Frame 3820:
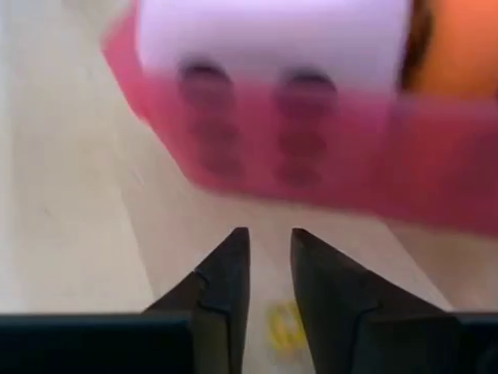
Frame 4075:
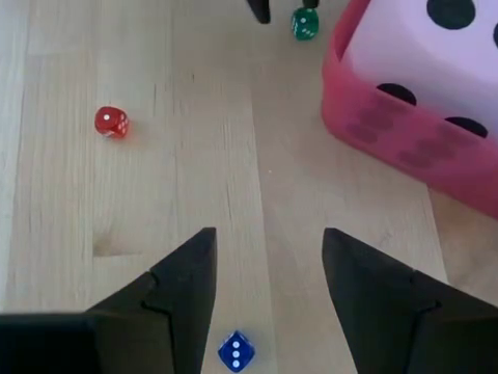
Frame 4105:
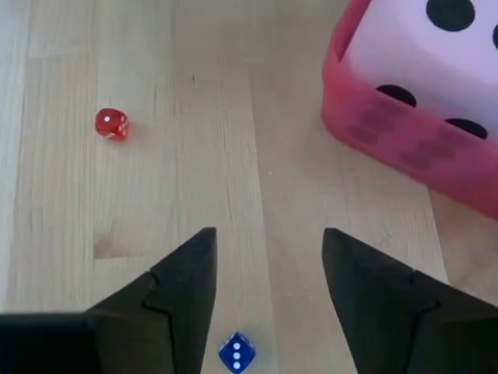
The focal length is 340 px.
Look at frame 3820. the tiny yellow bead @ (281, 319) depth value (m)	0.119
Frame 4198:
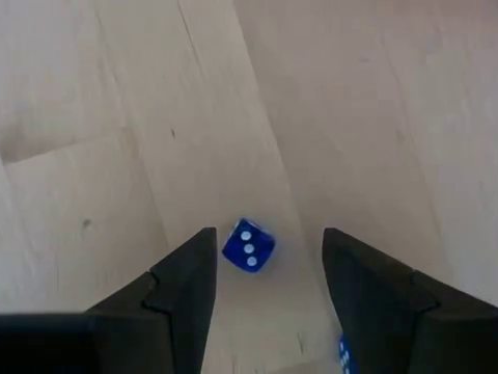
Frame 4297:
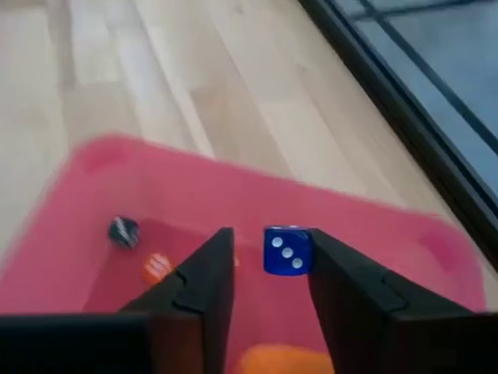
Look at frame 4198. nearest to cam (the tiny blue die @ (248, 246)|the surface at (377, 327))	surface at (377, 327)
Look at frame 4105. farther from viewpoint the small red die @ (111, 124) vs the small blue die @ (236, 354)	small red die
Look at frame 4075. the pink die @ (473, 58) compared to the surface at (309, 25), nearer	pink die @ (473, 58)
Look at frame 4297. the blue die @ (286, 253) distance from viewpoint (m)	0.100
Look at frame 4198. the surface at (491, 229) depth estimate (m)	0.122
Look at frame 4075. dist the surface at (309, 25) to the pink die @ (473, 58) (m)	0.109
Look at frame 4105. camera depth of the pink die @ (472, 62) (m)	0.124
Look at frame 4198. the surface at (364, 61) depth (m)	0.119
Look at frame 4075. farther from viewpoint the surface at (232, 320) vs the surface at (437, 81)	surface at (232, 320)
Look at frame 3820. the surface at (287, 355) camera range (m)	0.112
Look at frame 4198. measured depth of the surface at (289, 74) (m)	0.119
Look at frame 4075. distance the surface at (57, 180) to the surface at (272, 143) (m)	0.127
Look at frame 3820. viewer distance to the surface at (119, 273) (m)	0.132
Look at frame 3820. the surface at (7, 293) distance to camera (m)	0.130
